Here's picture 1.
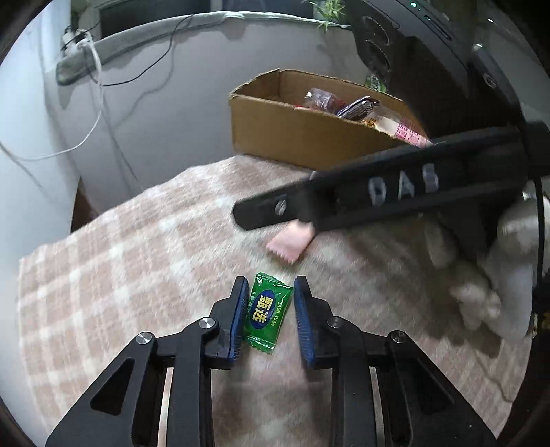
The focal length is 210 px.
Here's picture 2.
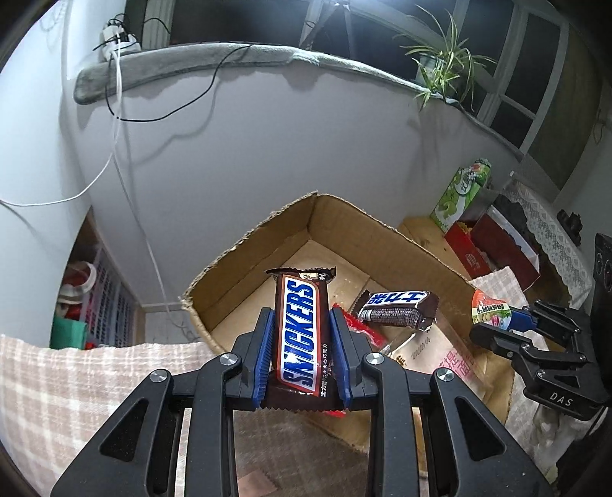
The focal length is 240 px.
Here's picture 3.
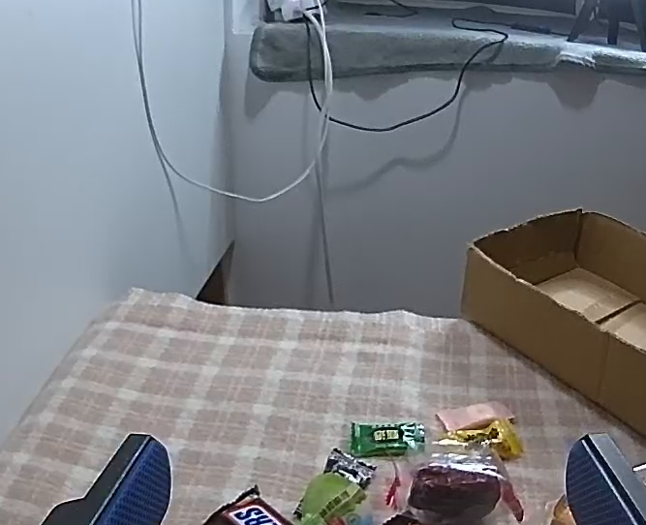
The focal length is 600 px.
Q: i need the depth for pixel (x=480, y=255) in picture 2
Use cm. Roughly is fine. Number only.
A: 62
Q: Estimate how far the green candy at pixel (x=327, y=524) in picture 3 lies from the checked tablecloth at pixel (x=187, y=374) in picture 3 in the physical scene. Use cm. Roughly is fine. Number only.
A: 18
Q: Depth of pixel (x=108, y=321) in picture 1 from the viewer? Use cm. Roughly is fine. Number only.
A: 10
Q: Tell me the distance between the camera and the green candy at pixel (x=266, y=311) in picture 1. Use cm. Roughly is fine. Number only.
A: 11
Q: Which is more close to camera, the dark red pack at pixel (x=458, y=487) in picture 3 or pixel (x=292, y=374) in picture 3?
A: dark red pack at pixel (x=458, y=487) in picture 3
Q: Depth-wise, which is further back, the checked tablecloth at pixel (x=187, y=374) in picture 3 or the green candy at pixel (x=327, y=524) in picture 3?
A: checked tablecloth
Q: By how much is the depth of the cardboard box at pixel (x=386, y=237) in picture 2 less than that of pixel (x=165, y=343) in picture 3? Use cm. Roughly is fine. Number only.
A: 24
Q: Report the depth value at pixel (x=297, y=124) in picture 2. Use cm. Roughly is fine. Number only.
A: 44
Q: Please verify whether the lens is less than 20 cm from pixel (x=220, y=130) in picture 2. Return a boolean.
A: False
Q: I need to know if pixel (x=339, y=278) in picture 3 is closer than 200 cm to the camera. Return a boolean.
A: True
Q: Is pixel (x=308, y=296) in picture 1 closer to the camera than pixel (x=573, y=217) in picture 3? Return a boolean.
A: True
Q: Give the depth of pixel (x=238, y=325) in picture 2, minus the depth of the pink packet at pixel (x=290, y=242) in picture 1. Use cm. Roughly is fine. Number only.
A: 4
